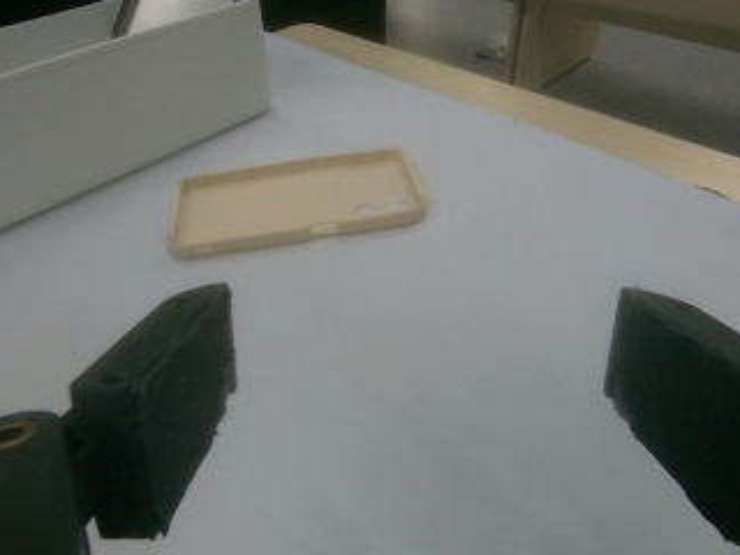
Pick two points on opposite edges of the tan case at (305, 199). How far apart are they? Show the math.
True size ~ 17.0 cm
Edge pixels: (172, 220), (419, 182)
Size in pixels = sqrt((419 - 172)**2 + (220 - 182)**2) = 250 px
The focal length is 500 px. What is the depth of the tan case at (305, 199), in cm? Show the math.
Depth = focal length * true size / size in pixels = 500 * 17.0 / 250 = 34.0 cm
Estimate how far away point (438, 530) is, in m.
0.19
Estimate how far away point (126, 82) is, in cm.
34.9
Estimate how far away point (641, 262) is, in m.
0.29
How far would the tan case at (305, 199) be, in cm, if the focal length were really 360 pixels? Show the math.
Depth = focal length * true size / size in pixels = 360 * 17.0 / 250 = 24.5 cm
